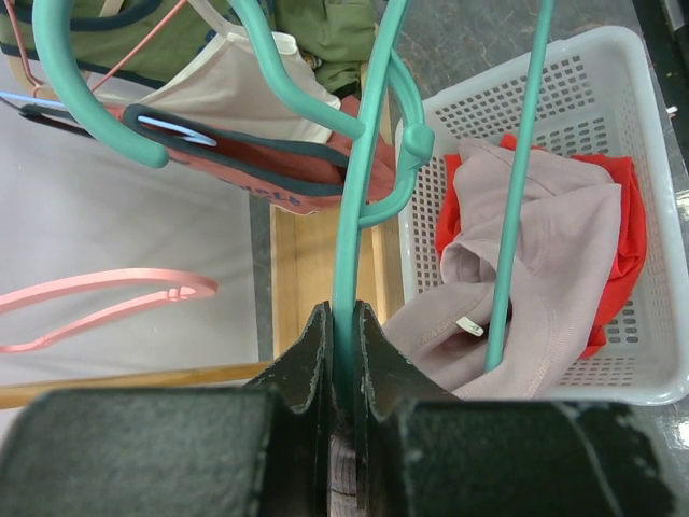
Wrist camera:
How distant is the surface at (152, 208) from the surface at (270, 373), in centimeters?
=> 74.2 cm.
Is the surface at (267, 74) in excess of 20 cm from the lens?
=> No.
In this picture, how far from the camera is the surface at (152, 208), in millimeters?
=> 741 mm.
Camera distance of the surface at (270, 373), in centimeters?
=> 8.8 cm.
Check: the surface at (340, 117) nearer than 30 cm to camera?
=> Yes.
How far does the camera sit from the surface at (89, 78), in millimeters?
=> 569 mm.
